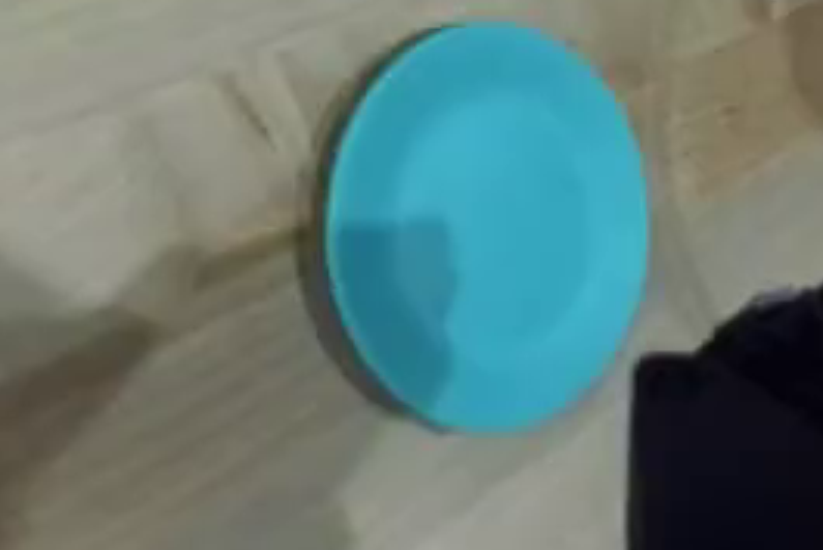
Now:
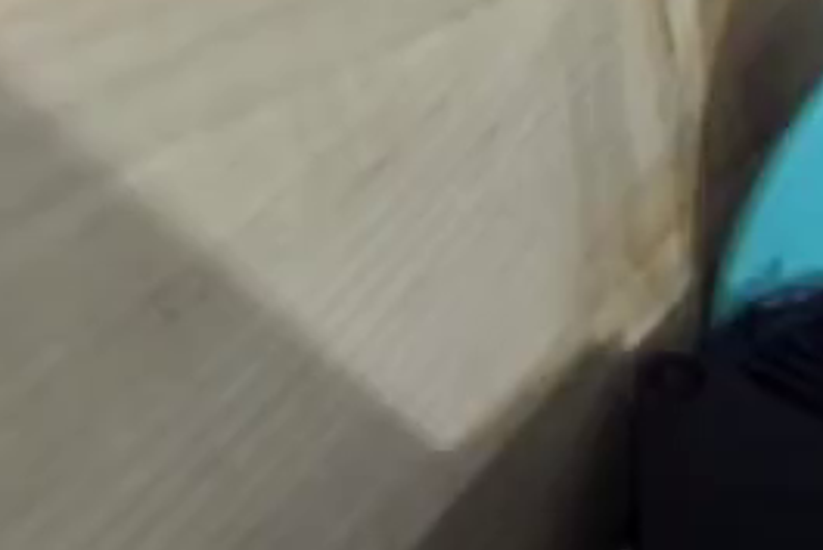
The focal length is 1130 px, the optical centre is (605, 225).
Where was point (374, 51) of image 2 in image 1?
out of view
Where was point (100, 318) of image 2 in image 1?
out of view
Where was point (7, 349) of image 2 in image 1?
out of view
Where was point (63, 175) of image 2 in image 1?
out of view
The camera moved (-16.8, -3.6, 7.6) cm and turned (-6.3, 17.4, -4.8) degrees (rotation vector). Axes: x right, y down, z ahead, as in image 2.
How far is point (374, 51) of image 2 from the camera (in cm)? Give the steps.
Match in image 1: out of view, so can't triangulate
Estimated depth ≈ 10.6 cm
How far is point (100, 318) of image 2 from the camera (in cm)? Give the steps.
Match in image 1: out of view, so can't triangulate
Estimated depth ≈ 8.4 cm
